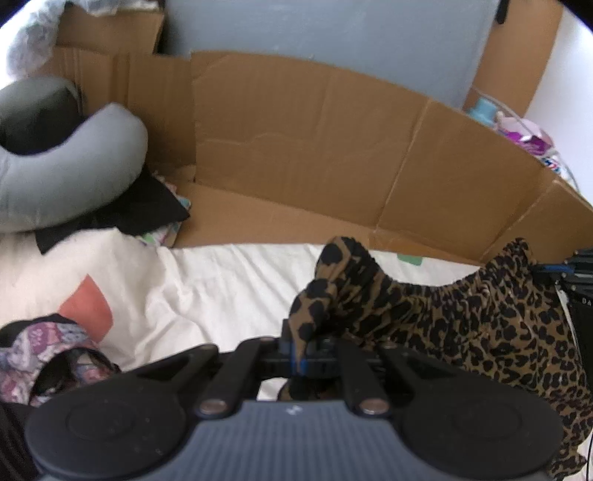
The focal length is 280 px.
The point at (108, 199): more than 10 centimeters from the lens or not?
=> Yes
Which of the point at (292, 442) and the point at (259, 140) is at the greater distance from the camera?
=> The point at (259, 140)
Give the depth of the point at (76, 188) relative to the camera. (Unit: cm)
=> Roughly 20.1 centimeters
Estimate the distance between the camera and the point at (318, 63). (Unit: cm)
=> Roughly 24.6 centimeters
Please tell me the depth of the point at (463, 133) as seen from the camera. (Unit: cm)
=> Roughly 26.5 centimeters
Tell me the distance from the viewpoint to the point at (431, 38). (Unit: cm)
=> Roughly 21.8 centimeters
